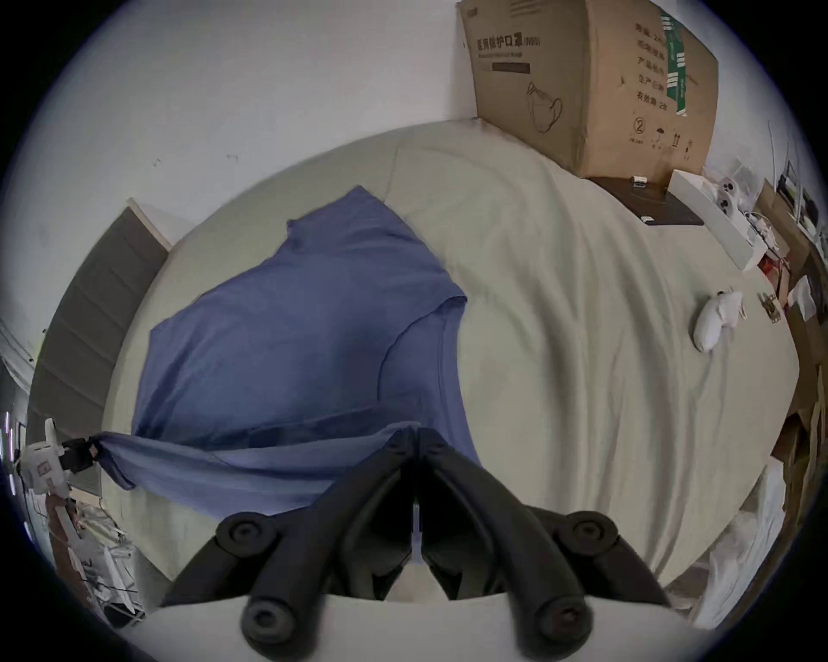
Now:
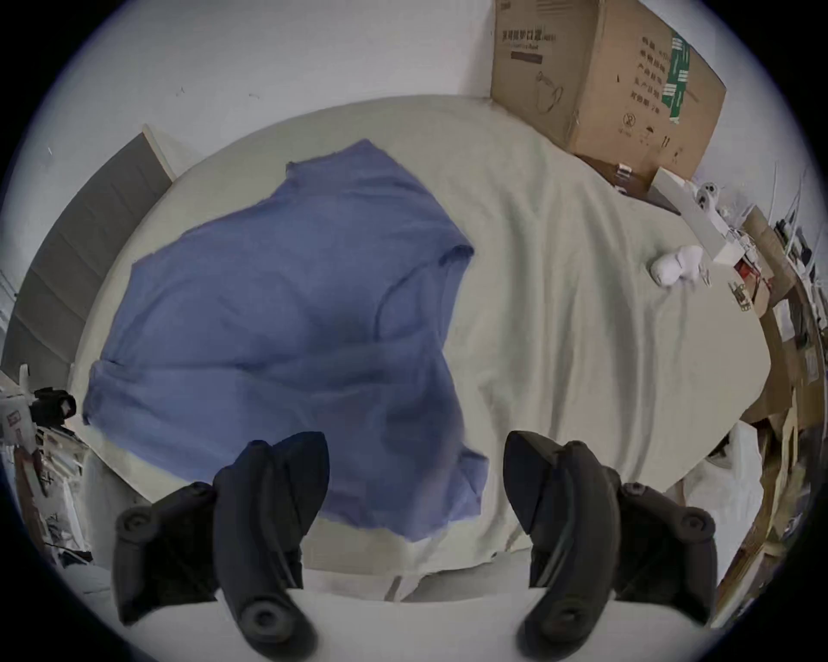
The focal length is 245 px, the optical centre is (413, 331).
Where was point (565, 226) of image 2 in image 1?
[606, 313]
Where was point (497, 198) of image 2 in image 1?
[525, 288]
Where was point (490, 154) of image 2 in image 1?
[502, 206]
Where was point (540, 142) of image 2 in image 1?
[549, 170]
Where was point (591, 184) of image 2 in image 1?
[619, 223]
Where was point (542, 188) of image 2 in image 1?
[572, 252]
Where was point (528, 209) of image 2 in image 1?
[563, 297]
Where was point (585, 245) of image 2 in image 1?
[630, 337]
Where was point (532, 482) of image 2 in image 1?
on the gripper
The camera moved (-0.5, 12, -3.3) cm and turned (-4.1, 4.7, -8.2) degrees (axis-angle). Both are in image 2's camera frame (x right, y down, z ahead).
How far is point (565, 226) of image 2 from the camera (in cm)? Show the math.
Match in image 1: (606, 313)
Lens distortion: too large to triangulate
Depth by eye ≈ 24.2 cm
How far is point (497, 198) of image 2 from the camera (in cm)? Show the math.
Match in image 1: (525, 288)
Lens distortion: too large to triangulate
Depth by eye ≈ 26.5 cm
